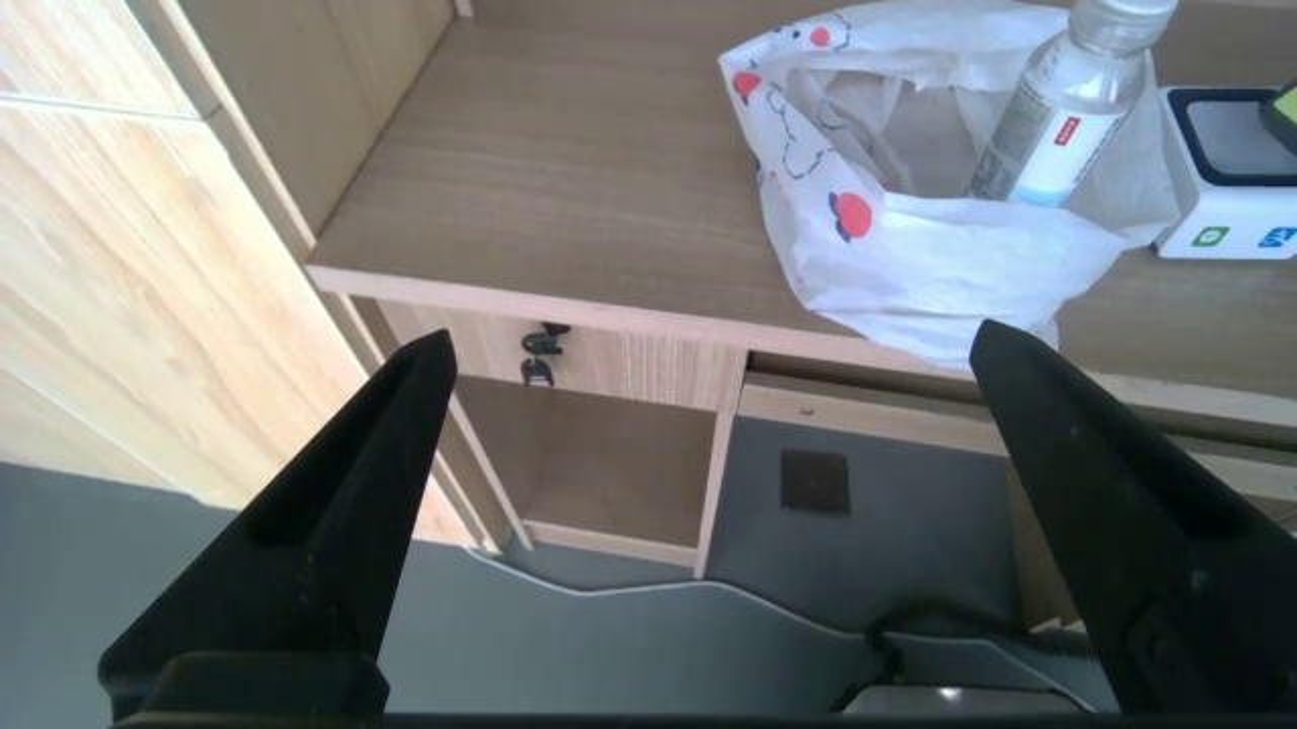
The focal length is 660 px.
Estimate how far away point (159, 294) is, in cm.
54.7
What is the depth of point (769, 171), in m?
0.43
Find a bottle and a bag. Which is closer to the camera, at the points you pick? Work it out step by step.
Bottle: pixel (1083, 82), depth ≈ 32.5 cm
Bag: pixel (872, 88), depth ≈ 55.7 cm
Comparison: 32.5 < 55.7
Closer to the camera: bottle
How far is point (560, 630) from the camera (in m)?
1.05
